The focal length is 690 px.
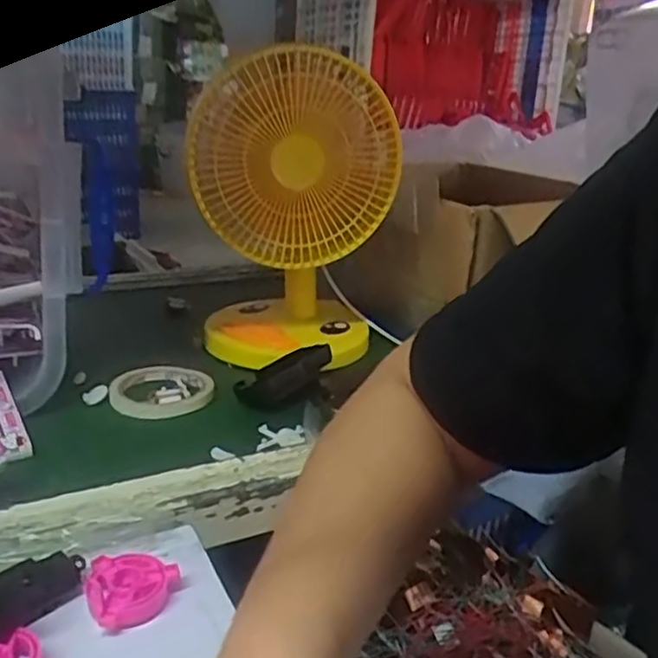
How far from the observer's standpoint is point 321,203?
0.722 meters

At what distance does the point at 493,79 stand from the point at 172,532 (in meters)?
2.226

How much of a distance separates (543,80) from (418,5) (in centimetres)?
60.2

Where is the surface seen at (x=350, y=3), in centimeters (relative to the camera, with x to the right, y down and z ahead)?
(5.6, -85.9, 181.5)

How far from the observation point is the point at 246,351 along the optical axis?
76.6 centimetres

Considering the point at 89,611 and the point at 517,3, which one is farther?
the point at 517,3

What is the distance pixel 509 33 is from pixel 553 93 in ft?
0.847

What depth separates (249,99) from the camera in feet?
2.224

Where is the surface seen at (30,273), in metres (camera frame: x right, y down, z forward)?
(-0.343, -0.064, 0.793)

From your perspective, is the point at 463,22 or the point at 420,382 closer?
the point at 420,382

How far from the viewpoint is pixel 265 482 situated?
535 mm

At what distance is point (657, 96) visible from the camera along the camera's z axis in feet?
3.947

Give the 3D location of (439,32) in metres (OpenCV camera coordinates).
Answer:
(0.345, -0.927, 2.154)

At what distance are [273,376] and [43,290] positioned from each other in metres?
0.222

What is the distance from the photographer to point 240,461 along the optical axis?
22.05 inches

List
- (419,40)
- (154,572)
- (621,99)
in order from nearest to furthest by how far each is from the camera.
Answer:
(154,572)
(621,99)
(419,40)

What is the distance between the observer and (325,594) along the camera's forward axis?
0.896 ft

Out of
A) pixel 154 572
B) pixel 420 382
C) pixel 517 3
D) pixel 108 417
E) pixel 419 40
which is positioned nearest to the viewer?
pixel 420 382

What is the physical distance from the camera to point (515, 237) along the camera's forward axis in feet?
2.490

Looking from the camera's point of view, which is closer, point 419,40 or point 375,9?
point 375,9

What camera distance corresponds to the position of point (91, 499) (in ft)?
1.634

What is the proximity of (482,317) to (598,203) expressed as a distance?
0.296 feet

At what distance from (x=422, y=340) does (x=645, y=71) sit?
41.27 inches
